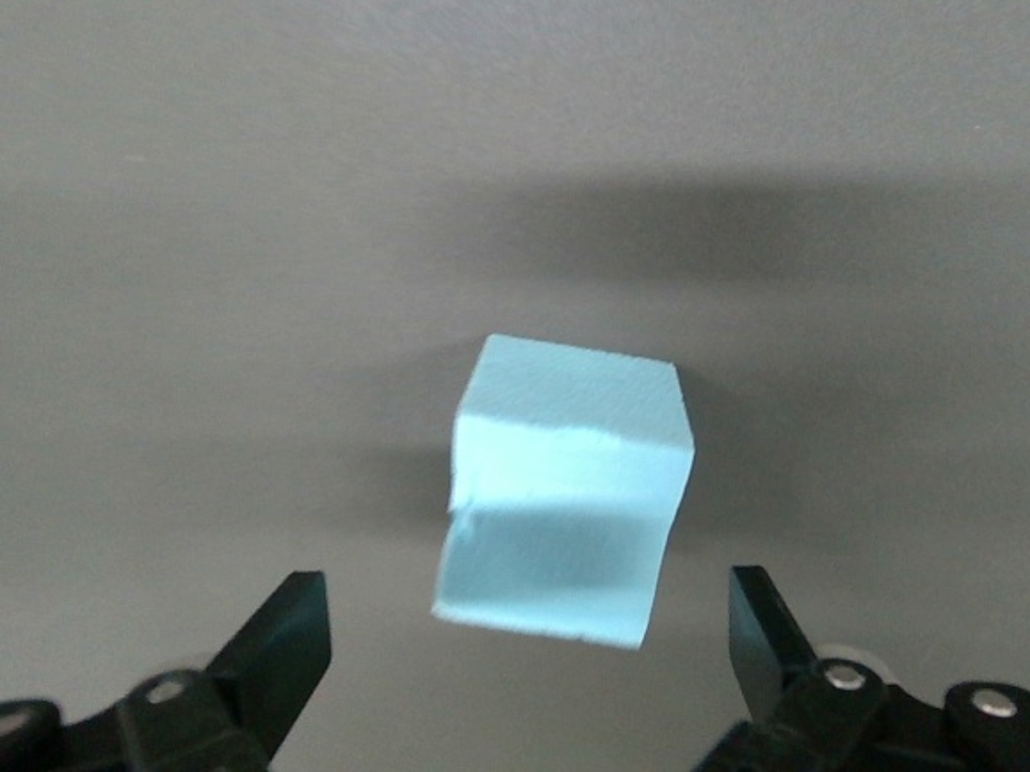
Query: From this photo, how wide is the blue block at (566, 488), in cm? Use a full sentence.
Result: The breadth of the blue block at (566, 488) is about 5.2 cm.
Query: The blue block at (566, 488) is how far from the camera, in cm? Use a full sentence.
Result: Seen from the camera, the blue block at (566, 488) lies at a depth of 15.7 cm.
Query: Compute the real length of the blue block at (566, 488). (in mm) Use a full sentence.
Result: The object referred to as the blue block at (566, 488) is roughly 80 mm long.
